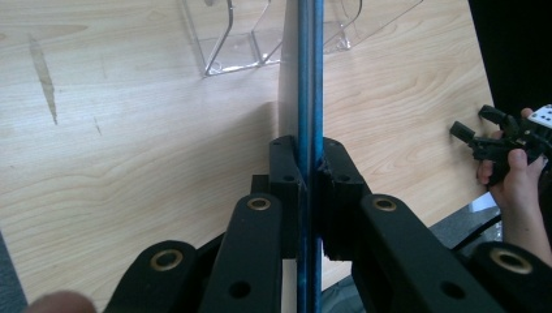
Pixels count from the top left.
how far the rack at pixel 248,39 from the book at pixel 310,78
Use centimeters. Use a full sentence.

The distance from the rack at pixel 248,39 to the book at pixel 310,78 is 31.2 centimeters.

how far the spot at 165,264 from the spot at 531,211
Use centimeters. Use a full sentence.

The distance from the spot at 165,264 to the spot at 531,211 is 61.2 centimeters.

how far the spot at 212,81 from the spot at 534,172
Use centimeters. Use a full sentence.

The distance from the spot at 212,81 to the spot at 534,172 is 53.3 centimeters.

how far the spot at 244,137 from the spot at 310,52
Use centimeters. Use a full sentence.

The distance from the spot at 244,137 to the spot at 310,52 is 28.0 centimeters.

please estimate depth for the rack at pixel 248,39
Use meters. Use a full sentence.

The depth of the rack at pixel 248,39 is 0.376 meters.

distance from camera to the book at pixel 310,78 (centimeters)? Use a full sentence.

The book at pixel 310,78 lies at roughly 9.6 centimeters from the camera.

